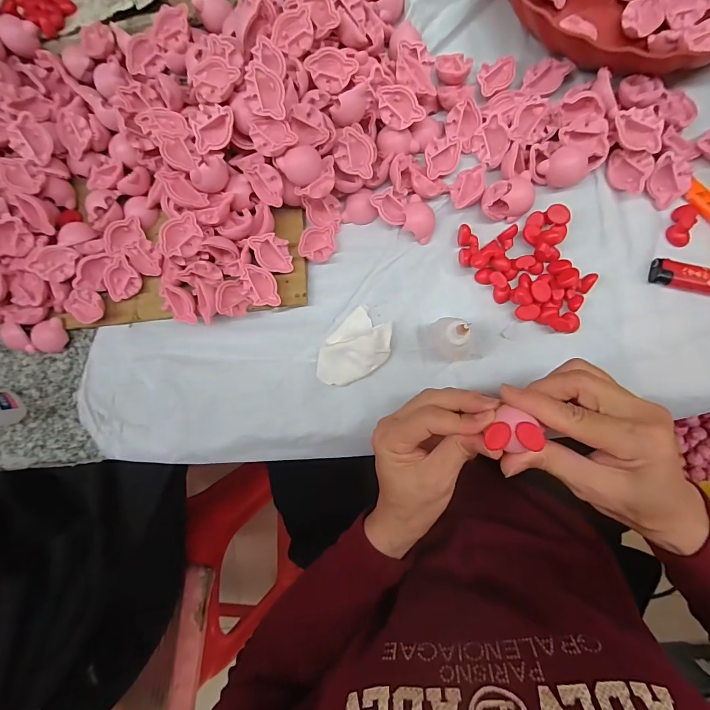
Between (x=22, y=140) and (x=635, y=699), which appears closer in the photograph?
(x=635, y=699)

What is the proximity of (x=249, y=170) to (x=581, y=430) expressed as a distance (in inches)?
11.47

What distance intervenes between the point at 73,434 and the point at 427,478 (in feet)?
1.029

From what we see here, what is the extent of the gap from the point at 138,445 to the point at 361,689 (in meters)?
0.251

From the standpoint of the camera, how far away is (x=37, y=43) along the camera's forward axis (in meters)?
0.337

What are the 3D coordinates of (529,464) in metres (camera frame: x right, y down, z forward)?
(0.108, 0.067, 0.231)

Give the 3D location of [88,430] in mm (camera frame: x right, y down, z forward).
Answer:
(-233, 66, 343)

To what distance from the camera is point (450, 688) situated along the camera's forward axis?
20.7 cm

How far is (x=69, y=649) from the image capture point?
393 mm

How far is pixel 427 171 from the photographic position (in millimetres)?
304

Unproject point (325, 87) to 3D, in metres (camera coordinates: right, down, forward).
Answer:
(-0.022, -0.203, 0.287)

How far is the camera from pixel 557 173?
0.942 ft

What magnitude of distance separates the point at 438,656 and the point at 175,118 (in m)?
0.422

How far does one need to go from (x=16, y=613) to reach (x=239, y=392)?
0.332 metres

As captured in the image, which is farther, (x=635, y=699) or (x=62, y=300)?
(x=62, y=300)

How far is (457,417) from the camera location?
24.0 centimetres

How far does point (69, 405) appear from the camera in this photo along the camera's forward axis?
0.351 meters

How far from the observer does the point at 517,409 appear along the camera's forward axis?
0.230m

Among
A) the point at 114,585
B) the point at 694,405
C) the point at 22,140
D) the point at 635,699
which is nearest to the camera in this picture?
the point at 635,699

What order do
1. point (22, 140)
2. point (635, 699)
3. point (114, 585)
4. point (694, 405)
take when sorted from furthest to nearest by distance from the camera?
point (114, 585)
point (22, 140)
point (694, 405)
point (635, 699)

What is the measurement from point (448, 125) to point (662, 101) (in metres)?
0.157

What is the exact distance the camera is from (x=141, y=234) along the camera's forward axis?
0.332 meters

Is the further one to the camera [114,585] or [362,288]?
[114,585]
